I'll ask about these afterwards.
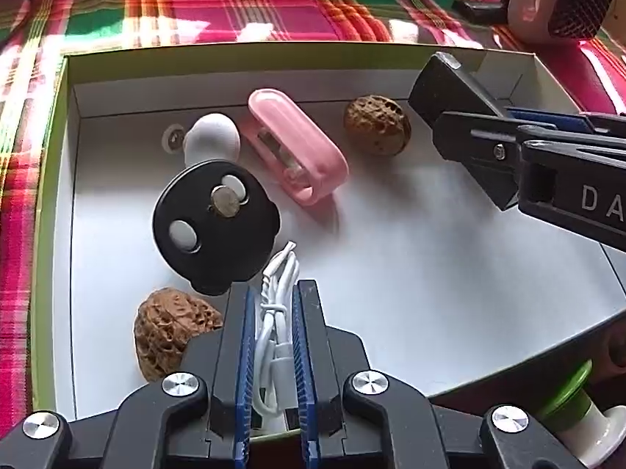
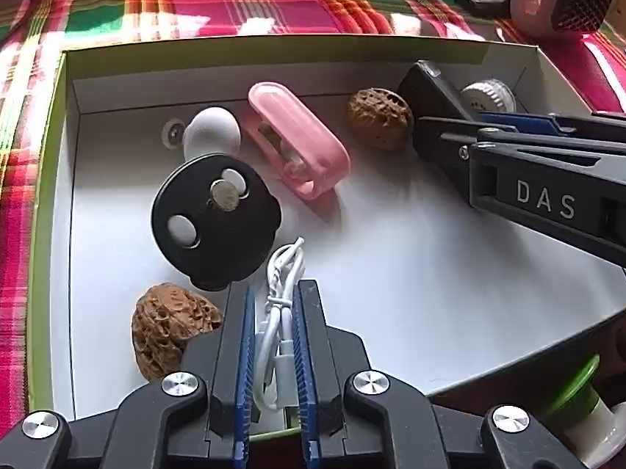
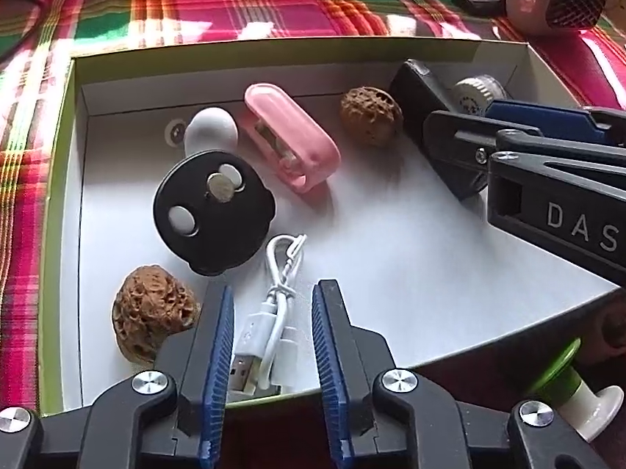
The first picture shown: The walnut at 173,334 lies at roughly 0.11 meters from the camera.
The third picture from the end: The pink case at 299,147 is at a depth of 0.16 meters.
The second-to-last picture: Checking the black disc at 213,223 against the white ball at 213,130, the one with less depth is the black disc.
